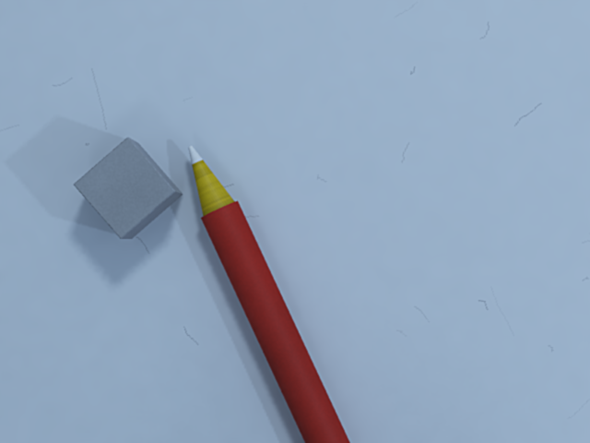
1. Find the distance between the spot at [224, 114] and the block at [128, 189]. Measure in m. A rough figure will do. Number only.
0.05
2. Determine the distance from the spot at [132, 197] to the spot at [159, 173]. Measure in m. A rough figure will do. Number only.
0.01
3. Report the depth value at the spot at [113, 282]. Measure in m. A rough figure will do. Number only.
0.35
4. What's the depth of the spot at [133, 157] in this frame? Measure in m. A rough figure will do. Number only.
0.33
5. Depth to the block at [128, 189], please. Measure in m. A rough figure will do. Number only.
0.33
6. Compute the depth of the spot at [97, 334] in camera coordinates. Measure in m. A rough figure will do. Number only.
0.35
